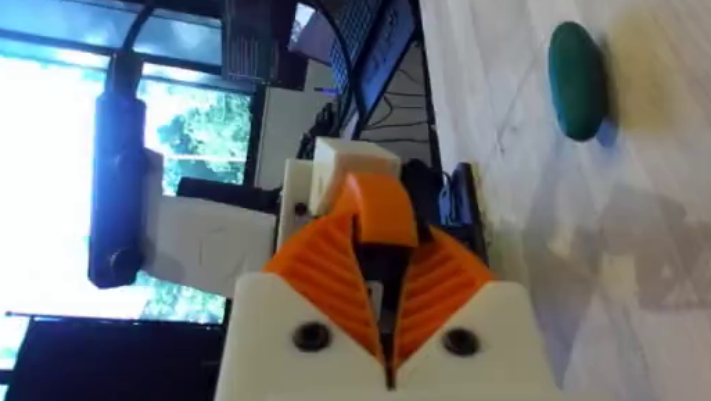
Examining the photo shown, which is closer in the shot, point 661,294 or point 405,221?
point 405,221

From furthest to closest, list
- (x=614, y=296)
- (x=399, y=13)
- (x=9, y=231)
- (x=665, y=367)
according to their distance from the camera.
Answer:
1. (x=9, y=231)
2. (x=399, y=13)
3. (x=614, y=296)
4. (x=665, y=367)

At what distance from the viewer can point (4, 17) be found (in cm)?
306.7

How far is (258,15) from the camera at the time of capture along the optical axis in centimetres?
207.3

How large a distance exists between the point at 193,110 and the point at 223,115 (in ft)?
0.645

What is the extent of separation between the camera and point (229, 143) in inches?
133.61

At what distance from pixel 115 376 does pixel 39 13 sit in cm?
243.1

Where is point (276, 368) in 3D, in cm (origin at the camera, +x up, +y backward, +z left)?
(-4.3, -13.2, 2.0)

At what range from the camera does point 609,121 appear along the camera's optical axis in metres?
0.319

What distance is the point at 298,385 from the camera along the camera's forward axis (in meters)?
0.126

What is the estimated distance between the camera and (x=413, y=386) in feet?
0.407

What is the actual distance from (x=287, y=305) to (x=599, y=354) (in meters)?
0.235

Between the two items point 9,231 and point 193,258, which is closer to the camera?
point 193,258

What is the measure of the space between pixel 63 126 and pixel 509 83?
3.126 m

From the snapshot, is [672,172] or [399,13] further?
[399,13]

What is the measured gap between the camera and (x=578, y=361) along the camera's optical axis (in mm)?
321

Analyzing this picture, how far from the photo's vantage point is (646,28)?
0.294 metres

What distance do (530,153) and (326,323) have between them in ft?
1.034

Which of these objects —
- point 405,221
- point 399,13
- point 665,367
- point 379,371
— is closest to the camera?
point 379,371

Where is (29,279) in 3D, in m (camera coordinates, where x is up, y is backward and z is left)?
(-0.381, -2.509, 1.563)

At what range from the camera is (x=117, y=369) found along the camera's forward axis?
1747mm

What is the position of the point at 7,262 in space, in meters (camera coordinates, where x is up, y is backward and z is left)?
(-0.302, -2.525, 1.677)

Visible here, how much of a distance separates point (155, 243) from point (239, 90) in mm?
3293
